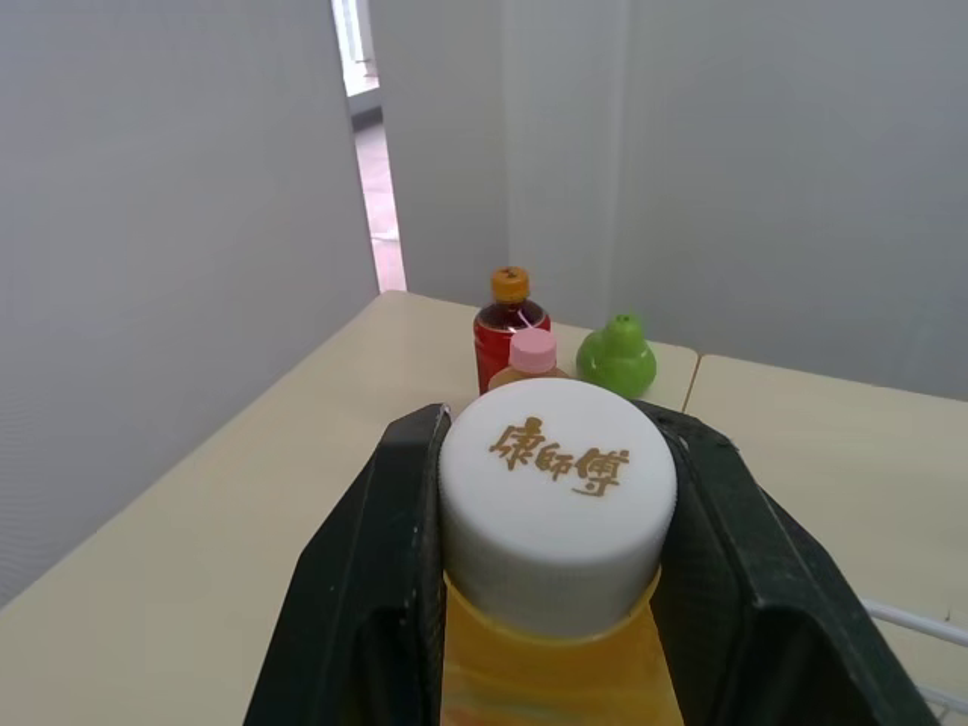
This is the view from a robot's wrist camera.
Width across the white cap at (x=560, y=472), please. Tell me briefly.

The width across the white cap at (x=560, y=472) works out to 2.8 centimetres.

